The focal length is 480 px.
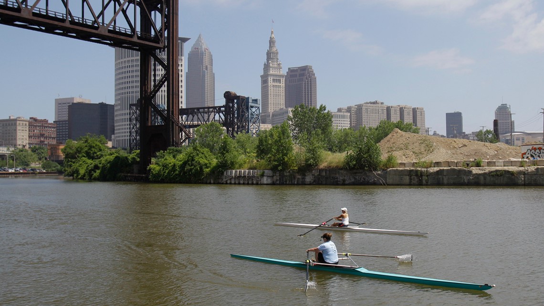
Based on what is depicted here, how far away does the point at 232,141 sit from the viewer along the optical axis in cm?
6731

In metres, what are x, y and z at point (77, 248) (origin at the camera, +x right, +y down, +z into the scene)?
(-8.32, 4.09, 20.55)

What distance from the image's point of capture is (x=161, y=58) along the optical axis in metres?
70.6

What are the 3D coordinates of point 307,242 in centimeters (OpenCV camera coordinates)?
(156, 400, 2148)

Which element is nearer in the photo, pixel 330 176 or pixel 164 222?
pixel 164 222

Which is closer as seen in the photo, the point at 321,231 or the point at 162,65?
the point at 321,231

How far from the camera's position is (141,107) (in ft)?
232

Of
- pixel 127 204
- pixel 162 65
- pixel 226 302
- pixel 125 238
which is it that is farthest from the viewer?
pixel 162 65

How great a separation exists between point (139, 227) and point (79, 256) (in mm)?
6601

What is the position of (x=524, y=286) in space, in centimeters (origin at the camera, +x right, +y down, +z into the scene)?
(749, 395, 1427)

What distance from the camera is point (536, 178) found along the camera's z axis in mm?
48062

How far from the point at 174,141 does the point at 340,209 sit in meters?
41.8

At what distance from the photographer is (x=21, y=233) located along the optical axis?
80.4 ft

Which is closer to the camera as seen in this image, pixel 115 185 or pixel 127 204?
pixel 127 204

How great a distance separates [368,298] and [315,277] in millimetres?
2622

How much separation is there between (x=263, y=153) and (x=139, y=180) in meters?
20.8

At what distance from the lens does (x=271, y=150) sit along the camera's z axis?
205ft

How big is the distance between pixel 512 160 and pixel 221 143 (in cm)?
3608

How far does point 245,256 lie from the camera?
59.0 feet

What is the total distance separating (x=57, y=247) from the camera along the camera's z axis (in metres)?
20.8

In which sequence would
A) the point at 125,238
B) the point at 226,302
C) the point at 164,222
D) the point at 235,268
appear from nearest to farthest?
the point at 226,302
the point at 235,268
the point at 125,238
the point at 164,222

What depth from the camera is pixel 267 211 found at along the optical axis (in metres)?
32.0

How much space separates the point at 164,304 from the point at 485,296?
8930 millimetres
